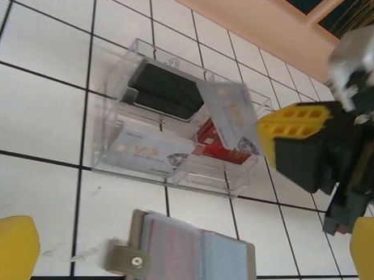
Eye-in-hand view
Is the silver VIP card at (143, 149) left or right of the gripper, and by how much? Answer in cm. Approximately 5.0 centimeters to the left.
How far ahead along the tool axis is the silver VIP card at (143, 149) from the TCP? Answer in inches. Around 8.2 inches to go.
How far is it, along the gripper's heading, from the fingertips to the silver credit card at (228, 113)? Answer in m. Around 0.195 meters forward.
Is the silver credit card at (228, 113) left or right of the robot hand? Easy: right.
